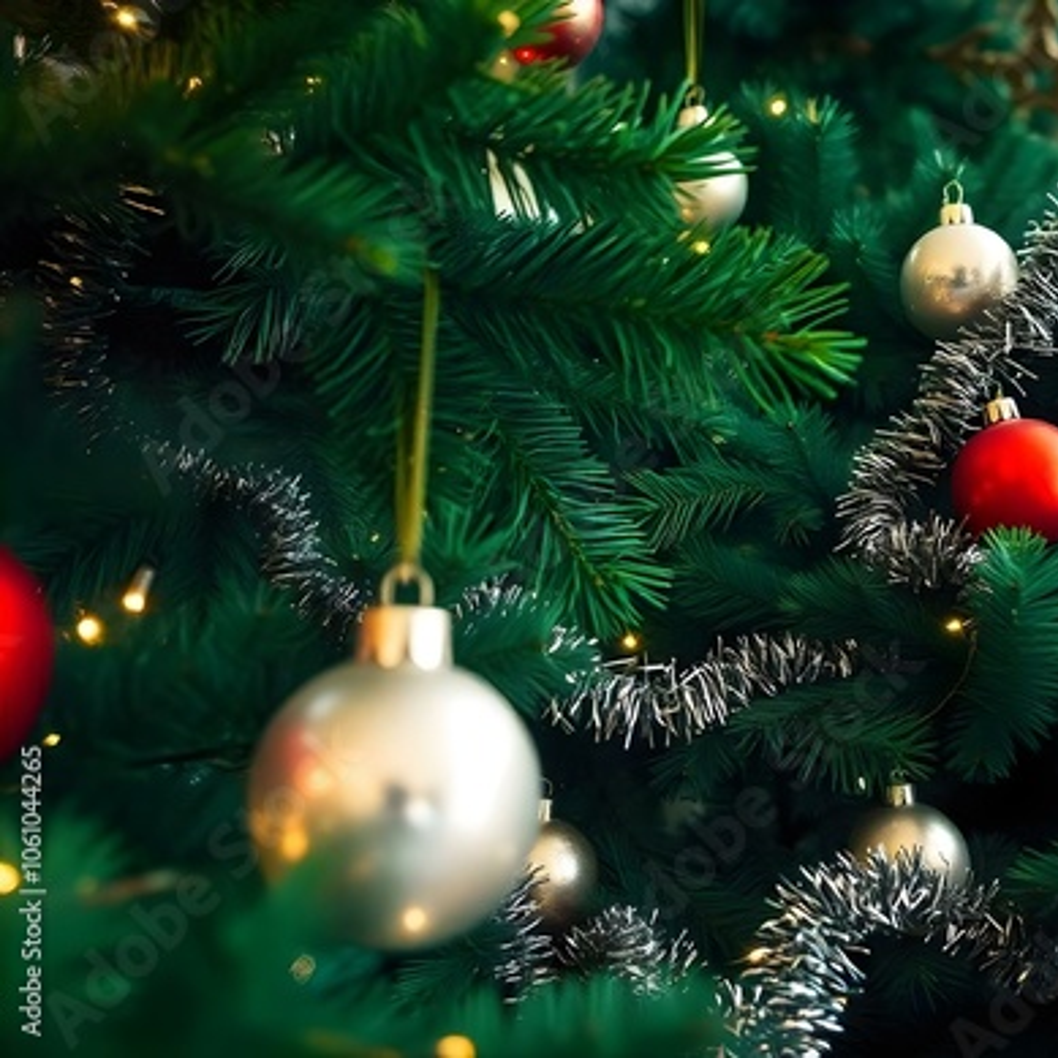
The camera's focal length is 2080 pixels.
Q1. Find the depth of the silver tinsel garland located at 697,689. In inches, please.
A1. Approx. 30.9 inches.

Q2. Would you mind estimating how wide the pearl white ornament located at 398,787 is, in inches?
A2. Approx. 2.7 inches.

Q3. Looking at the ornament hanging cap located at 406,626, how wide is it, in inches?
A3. Approx. 0.9 inches.

